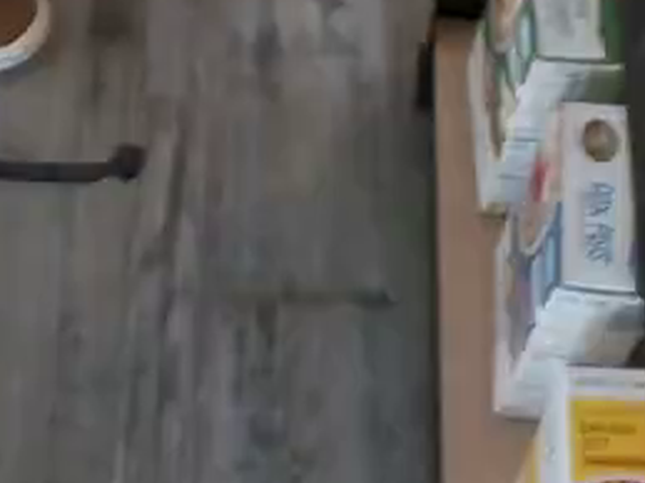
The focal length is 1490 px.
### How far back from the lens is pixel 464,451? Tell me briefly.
1019mm from the camera.

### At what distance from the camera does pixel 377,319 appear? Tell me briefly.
About 1148mm from the camera.

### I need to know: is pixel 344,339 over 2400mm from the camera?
no

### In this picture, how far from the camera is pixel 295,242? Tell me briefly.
The camera is 1179mm from pixel 295,242.

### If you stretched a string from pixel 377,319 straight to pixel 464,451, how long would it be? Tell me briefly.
About 163mm apart.

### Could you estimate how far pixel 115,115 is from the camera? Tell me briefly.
1234mm.

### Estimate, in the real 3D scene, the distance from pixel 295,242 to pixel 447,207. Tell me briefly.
Close to 135mm.

